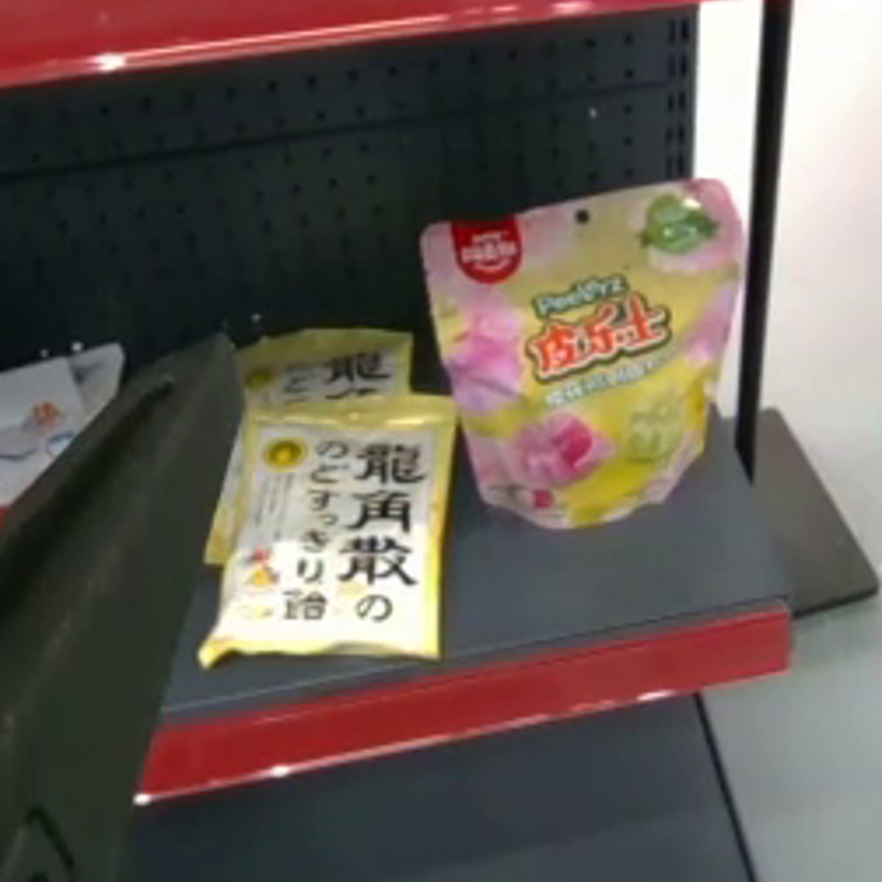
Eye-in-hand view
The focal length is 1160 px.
What's the yellow bag @ (330, 589)'s width?
A. 5 inches B. 3 inches
Answer: A.
What is the distance between the camera and the yellow bag @ (330, 589)?
A. 53 inches B. 25 inches C. 233 inches D. 111 inches
Answer: B.
